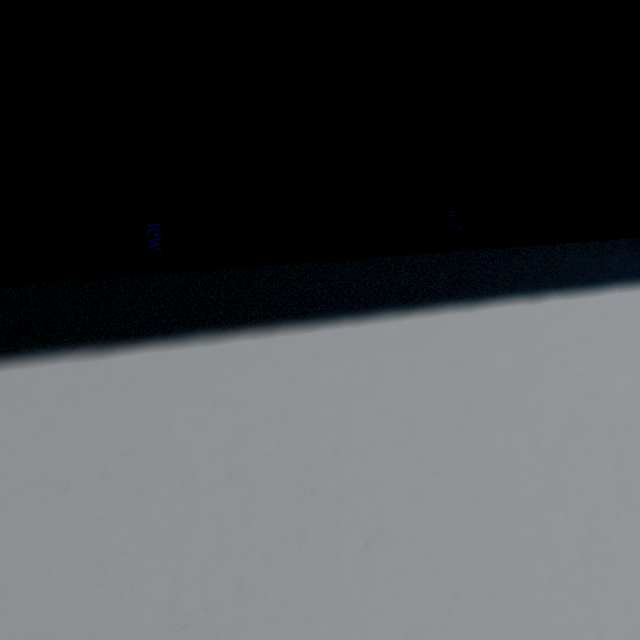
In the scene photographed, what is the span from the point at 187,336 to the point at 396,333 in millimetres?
1441

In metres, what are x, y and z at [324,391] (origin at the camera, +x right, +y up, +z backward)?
(0.03, -0.46, -2.31)

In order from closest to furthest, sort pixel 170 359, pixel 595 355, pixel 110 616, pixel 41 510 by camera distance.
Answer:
1. pixel 110 616
2. pixel 41 510
3. pixel 170 359
4. pixel 595 355

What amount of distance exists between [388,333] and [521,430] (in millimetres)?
1073

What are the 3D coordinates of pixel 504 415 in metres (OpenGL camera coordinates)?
(1.25, -0.65, -2.44)

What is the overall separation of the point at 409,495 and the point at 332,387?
29.8 inches

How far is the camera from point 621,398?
8.69ft

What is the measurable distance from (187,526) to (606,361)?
3.13m

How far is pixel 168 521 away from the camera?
6.12ft

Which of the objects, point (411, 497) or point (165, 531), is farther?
point (411, 497)

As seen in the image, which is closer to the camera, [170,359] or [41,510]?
[41,510]

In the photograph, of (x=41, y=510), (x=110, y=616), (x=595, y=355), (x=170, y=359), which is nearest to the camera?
(x=110, y=616)

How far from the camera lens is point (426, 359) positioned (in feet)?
8.33

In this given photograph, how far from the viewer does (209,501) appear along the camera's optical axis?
194cm

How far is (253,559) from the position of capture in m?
1.85

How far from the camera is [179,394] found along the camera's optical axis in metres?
2.17

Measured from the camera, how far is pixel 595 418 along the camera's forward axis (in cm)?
253

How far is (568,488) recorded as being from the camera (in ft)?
7.40

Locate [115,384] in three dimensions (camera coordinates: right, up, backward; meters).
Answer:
(-1.19, -0.37, -2.14)

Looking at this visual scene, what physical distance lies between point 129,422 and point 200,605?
0.97 meters

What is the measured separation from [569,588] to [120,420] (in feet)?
8.65

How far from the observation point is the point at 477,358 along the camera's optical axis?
8.57 ft

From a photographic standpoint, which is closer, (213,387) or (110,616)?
(110,616)
